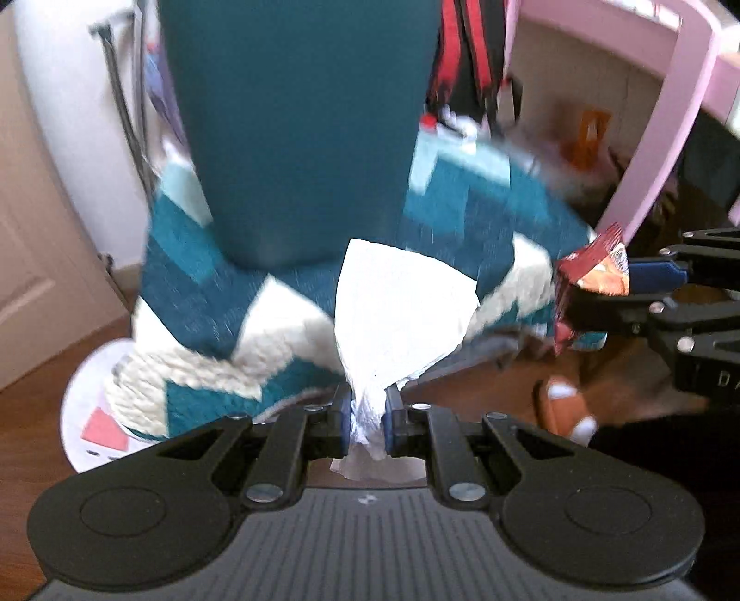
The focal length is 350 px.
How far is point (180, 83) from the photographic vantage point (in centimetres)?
18.1

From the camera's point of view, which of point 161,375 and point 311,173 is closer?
point 311,173

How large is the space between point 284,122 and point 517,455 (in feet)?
0.788

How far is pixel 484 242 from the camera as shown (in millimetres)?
393

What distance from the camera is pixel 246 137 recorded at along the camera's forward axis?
0.718 ft

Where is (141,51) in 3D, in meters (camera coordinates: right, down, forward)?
(-0.375, -0.427, 0.363)

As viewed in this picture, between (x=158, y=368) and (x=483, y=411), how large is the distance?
0.600m

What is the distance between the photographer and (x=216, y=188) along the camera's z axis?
259 mm

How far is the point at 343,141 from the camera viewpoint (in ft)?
0.806

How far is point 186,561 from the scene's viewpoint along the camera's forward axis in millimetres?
37

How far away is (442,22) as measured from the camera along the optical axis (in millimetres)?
453

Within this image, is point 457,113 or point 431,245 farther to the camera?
point 457,113

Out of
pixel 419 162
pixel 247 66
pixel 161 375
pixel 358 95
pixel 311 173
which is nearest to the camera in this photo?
pixel 247 66

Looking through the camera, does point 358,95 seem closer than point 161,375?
Yes

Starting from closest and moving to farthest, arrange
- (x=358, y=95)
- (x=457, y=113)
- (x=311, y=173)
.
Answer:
(x=358, y=95)
(x=311, y=173)
(x=457, y=113)

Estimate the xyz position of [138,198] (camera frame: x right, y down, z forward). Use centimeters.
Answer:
(-50.8, -24.4, 62.7)

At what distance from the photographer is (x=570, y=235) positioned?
0.418 meters

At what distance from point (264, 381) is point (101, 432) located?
32.8 centimetres

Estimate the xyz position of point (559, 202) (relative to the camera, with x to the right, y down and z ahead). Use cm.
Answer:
(29.9, -16.2, 46.2)

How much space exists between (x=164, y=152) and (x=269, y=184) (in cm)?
44.4

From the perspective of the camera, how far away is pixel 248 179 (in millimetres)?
249

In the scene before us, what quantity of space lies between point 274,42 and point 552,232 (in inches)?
15.99

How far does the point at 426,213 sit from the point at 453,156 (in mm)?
173
